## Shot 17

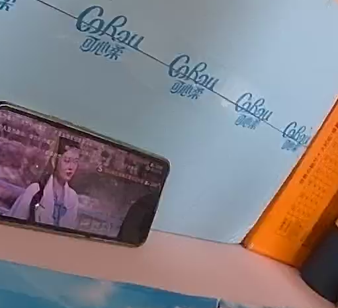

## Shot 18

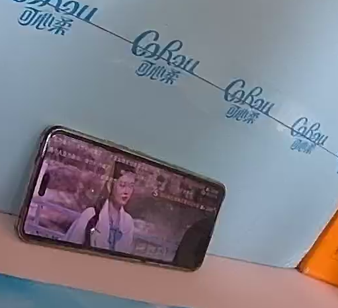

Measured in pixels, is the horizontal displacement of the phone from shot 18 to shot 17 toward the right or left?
left
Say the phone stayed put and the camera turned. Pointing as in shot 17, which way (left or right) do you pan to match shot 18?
left
